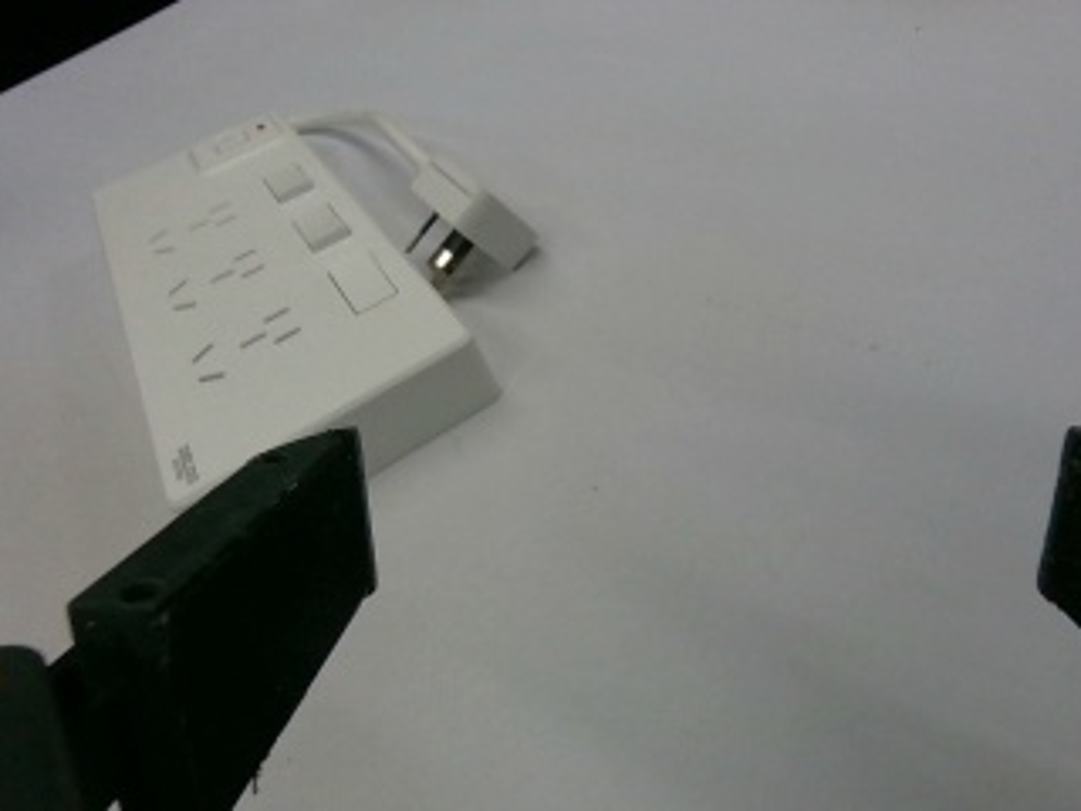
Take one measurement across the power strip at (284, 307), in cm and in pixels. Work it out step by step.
Actual size ≈ 8.4 cm
Edge pixels: (141, 375), (406, 250)
Size in the image = √((406 − 141)² + (375 − 250)²) = 293 px
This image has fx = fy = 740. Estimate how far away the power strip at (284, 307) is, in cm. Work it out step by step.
Depth = focal length × actual size ÷ size in the image = 740 × 8.4 ÷ 293 = 21.2 cm
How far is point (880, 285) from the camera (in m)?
0.218
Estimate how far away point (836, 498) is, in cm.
17.1
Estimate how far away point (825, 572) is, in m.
0.159
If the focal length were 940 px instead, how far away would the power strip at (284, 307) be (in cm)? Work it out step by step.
Depth = focal length × actual size ÷ size in the image = 940 × 8.4 ÷ 293 = 26.9 cm
